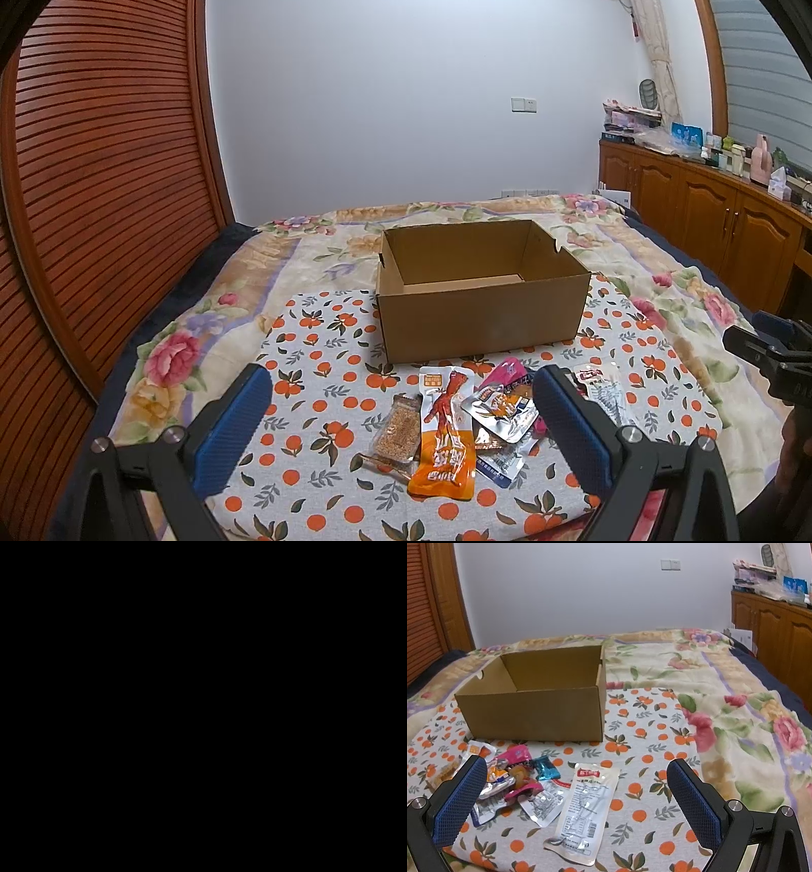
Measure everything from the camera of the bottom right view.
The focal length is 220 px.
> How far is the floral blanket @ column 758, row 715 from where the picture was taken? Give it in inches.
That's 18.6 in.
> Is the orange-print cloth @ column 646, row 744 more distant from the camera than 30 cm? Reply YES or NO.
YES
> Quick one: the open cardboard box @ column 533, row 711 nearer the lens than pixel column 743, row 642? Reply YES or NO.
YES
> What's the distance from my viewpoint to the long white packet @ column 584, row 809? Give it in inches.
It's roughly 11.2 in from the lens.
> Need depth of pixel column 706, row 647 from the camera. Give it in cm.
The camera is 91.5 cm from pixel column 706, row 647.
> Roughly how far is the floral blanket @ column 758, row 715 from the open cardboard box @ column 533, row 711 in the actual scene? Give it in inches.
Somewhere around 21.4 in.
